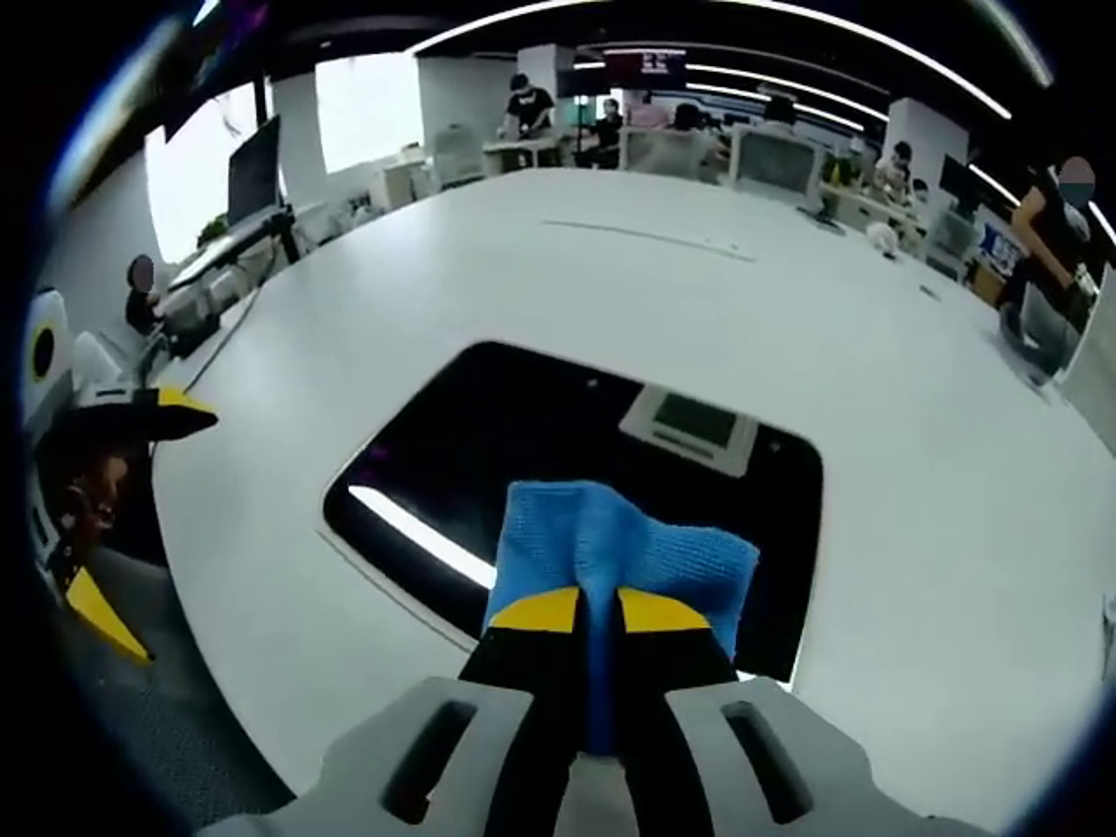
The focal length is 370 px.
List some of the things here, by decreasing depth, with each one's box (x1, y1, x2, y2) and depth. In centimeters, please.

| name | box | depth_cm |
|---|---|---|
| office chair | [431, 124, 485, 190] | 267.8 |
| office chair | [619, 127, 710, 181] | 150.3 |
| office chair | [729, 126, 827, 211] | 112.4 |

